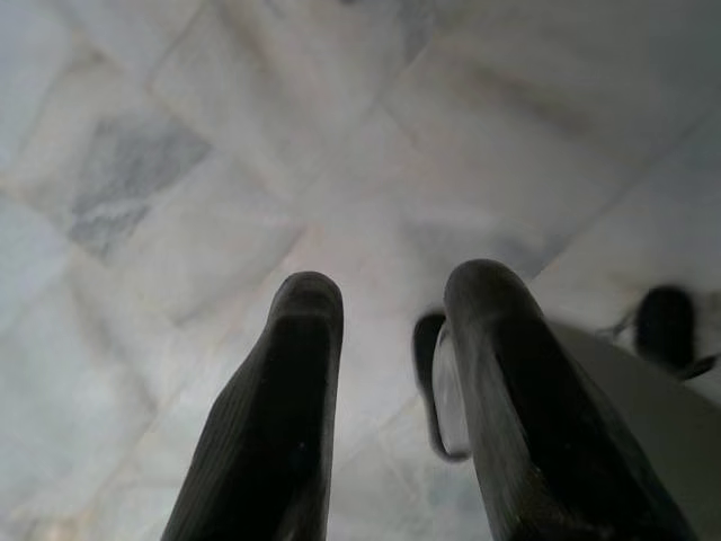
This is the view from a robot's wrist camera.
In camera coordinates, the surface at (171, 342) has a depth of 0.68 m.
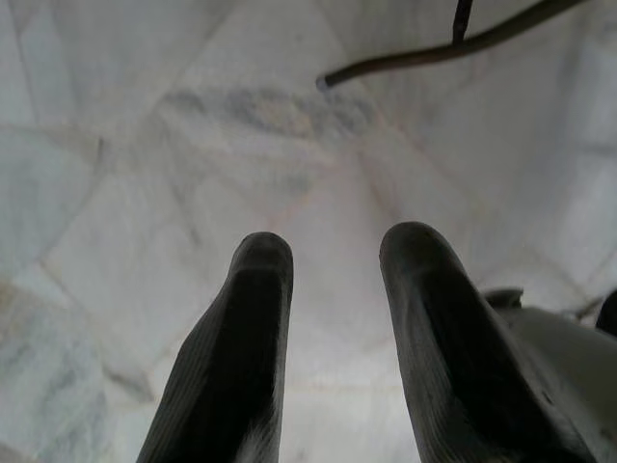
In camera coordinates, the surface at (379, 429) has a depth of 0.64 m.
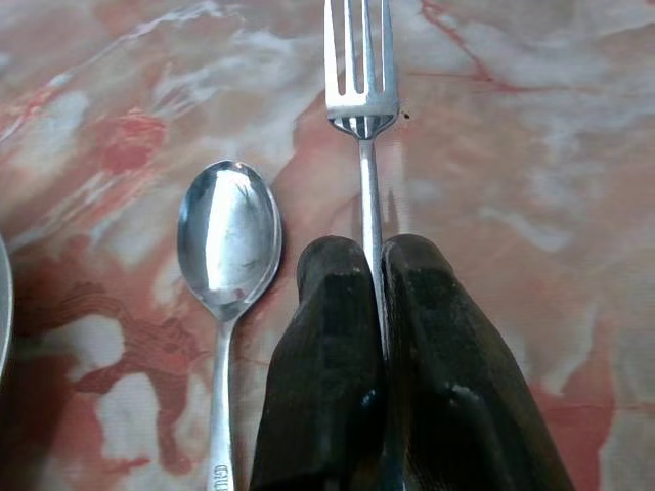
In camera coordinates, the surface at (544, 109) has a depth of 0.17 m.
